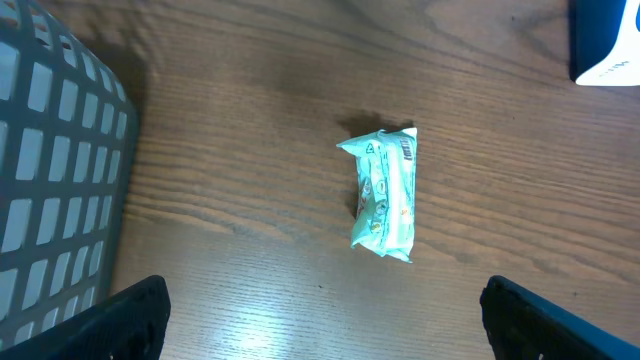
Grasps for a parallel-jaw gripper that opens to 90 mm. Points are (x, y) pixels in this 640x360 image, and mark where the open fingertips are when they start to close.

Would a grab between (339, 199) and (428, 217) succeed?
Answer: Yes

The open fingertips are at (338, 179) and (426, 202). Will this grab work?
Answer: Yes

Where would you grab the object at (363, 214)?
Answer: [[347, 188], [419, 194]]

